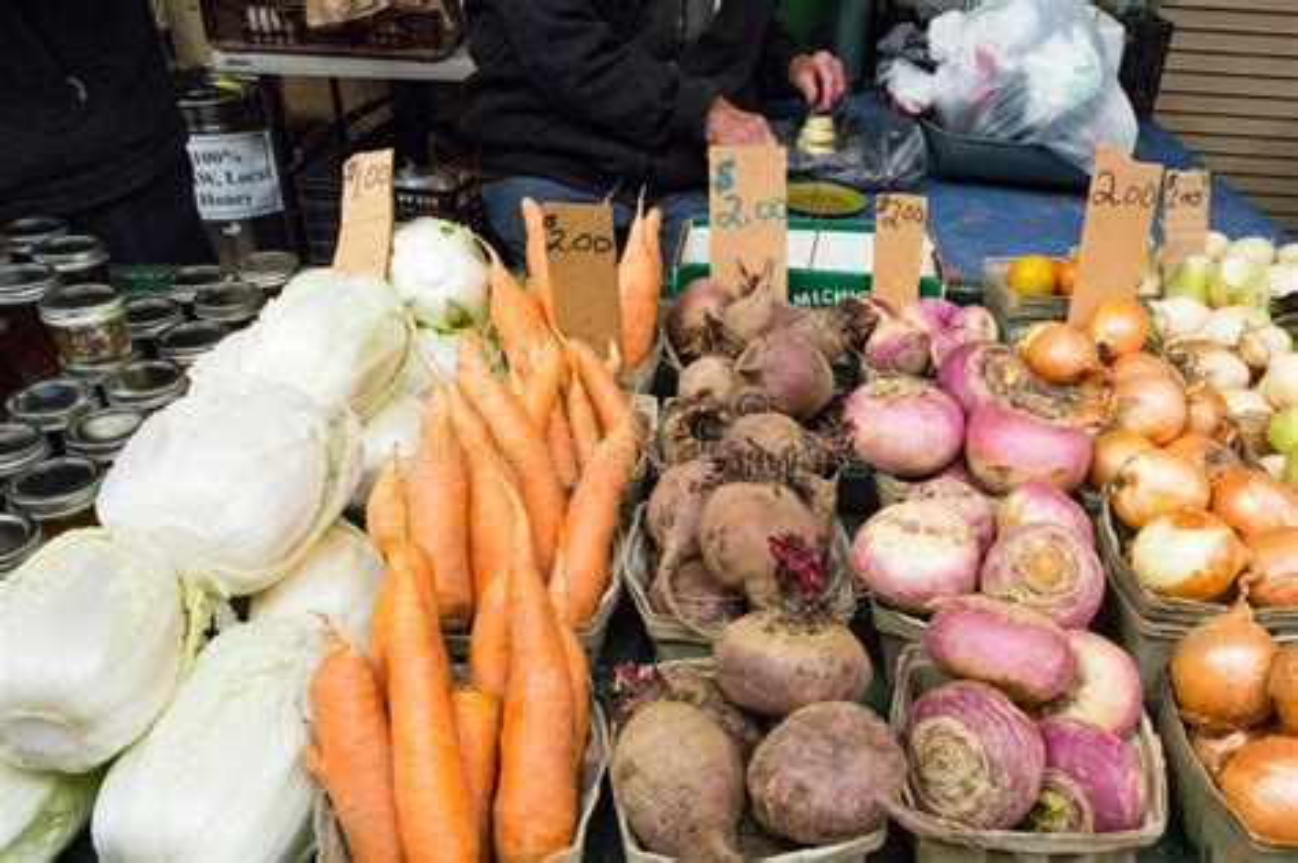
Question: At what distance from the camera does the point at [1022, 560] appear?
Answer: Close to 85.5 cm.

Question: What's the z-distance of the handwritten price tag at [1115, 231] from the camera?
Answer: I'd say 114.2 cm.

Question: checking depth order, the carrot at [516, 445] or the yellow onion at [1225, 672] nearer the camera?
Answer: the yellow onion

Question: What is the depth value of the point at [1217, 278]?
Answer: It's roughly 121.4 cm from the lens.

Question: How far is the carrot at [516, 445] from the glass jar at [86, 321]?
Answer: Just about 35.4 cm.

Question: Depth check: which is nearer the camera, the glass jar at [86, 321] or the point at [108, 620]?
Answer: the point at [108, 620]

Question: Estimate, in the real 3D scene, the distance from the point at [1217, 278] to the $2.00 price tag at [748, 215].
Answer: Just about 43.0 cm.

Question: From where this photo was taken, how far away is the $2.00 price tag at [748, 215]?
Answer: About 117.0 cm from the camera.

